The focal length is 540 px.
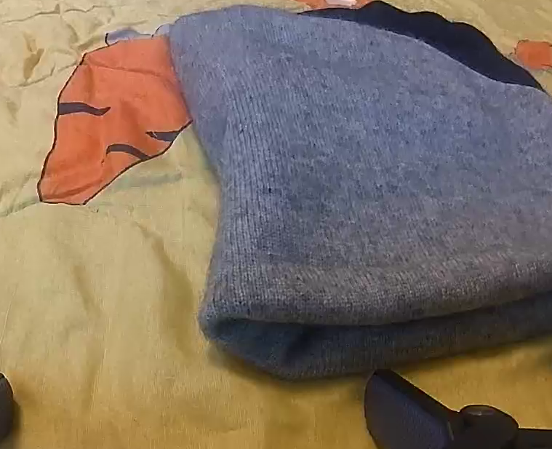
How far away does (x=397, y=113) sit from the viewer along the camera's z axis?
21.0 cm

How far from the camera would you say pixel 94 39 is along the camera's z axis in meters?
0.350

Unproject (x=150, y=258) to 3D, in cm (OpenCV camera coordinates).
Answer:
(-4.3, 1.2, 18.3)

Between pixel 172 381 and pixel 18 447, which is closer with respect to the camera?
pixel 18 447

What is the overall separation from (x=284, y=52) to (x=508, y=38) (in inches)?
13.53

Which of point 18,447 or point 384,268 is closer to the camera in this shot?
point 18,447

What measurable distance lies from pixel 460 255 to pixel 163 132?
0.484 ft

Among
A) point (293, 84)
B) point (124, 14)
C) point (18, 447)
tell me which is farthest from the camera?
point (124, 14)

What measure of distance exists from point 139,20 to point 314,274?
1.056ft

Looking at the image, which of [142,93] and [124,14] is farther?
[124,14]

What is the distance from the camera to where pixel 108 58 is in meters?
0.323

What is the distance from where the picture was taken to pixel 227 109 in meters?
0.194

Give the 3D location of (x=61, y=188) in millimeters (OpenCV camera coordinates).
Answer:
(-87, -15, 210)

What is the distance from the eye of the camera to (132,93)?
0.282 meters

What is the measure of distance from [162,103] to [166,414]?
180mm

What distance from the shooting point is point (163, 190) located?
214mm

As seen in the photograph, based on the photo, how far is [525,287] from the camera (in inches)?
6.15

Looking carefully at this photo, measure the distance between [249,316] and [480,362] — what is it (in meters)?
0.078

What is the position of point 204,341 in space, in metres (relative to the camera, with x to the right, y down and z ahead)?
(-0.021, 0.034, 0.157)

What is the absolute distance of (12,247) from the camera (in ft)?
0.589

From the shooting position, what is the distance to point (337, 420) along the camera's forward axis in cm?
14.1

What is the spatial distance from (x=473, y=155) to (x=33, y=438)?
186 mm

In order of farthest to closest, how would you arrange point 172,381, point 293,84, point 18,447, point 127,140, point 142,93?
1. point 142,93
2. point 127,140
3. point 293,84
4. point 172,381
5. point 18,447
